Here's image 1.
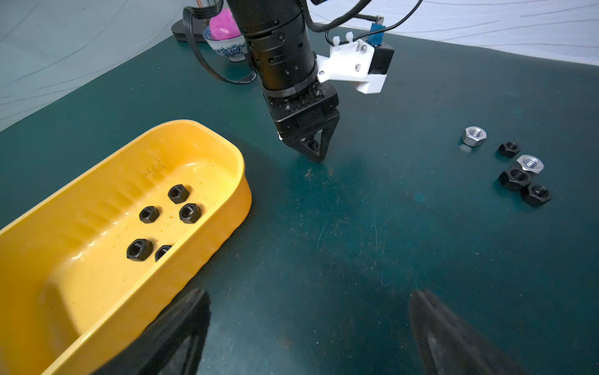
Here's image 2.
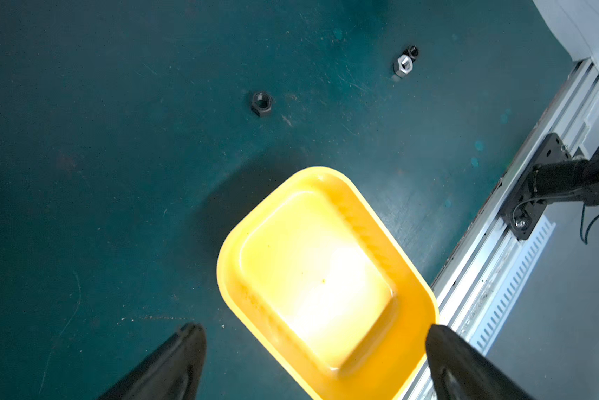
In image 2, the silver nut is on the right.
